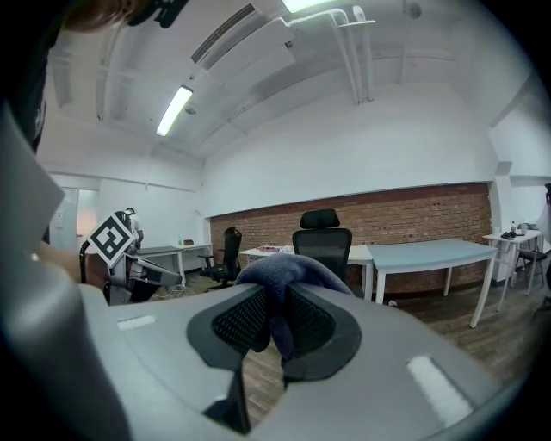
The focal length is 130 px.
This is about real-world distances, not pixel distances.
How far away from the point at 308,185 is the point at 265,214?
0.93 meters

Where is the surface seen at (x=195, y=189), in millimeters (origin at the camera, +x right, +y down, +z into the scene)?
(-2181, -816, 3116)

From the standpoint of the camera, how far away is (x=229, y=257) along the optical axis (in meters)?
1.76

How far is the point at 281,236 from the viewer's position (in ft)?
6.97

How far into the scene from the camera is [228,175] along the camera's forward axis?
8.747 ft

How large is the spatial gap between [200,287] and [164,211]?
6.219 feet

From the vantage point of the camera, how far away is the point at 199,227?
3.13 metres

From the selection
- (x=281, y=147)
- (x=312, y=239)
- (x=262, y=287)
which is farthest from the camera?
(x=281, y=147)

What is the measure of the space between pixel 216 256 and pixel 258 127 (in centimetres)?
310.5

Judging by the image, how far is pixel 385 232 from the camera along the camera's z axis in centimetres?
133.1

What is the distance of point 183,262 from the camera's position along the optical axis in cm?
265.8

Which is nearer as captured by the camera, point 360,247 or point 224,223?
point 360,247

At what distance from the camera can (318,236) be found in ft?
3.61

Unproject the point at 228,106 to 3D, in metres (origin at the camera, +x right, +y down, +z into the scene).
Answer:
(-0.847, -1.983, 1.759)

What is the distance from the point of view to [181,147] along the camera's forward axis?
2.62m

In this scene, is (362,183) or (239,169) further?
(239,169)

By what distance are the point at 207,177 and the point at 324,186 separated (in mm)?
3050
